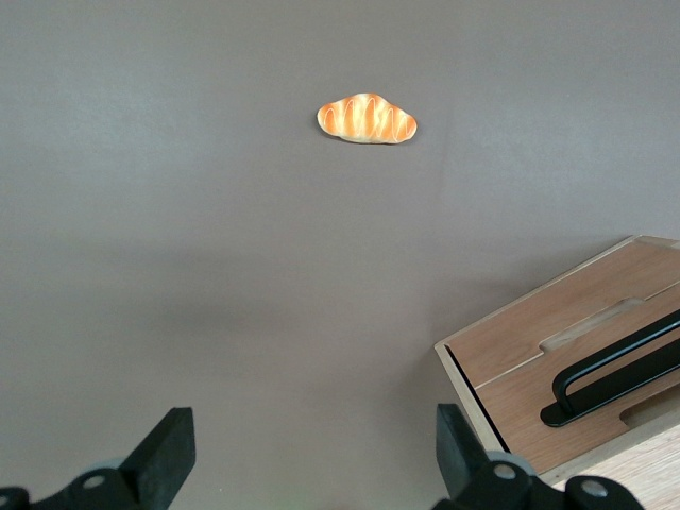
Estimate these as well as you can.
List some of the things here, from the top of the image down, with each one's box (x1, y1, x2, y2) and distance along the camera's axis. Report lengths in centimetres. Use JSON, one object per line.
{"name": "orange croissant", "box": [318, 94, 416, 143], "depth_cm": 56.5}
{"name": "wooden box", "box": [436, 237, 680, 509], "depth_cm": 46.3}

